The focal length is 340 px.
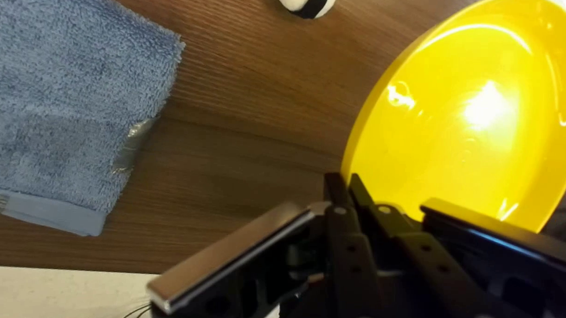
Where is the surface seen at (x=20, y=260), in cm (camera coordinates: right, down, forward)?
(-20.8, 8.1, 27.4)

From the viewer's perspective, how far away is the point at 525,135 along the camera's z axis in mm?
218

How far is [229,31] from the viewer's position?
23.8 centimetres

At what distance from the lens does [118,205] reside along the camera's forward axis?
27.7 cm

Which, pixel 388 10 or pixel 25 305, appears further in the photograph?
pixel 25 305

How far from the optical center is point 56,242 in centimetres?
27.5

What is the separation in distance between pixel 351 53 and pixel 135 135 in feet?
0.58

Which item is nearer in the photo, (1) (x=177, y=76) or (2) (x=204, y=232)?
(1) (x=177, y=76)

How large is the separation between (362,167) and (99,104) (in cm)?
16.4

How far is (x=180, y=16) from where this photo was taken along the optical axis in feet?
0.73

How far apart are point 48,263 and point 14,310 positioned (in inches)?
2.40

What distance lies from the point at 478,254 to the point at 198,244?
258 mm

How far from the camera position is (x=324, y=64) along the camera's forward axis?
273 mm

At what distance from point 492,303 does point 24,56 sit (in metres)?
0.23

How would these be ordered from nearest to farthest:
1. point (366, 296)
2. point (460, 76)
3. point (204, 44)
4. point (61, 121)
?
point (366, 296)
point (460, 76)
point (61, 121)
point (204, 44)

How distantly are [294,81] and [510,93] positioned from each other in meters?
0.15

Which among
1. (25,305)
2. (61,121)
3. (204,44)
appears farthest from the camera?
(25,305)

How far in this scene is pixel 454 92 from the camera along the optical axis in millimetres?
186

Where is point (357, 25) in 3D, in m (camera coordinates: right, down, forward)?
(0.058, -0.104, 0.263)

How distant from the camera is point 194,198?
29.7 centimetres

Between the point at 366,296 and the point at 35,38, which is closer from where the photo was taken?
the point at 366,296

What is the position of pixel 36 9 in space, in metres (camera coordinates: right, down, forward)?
(-0.128, -0.078, 0.179)

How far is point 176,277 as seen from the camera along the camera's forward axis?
3.55 inches
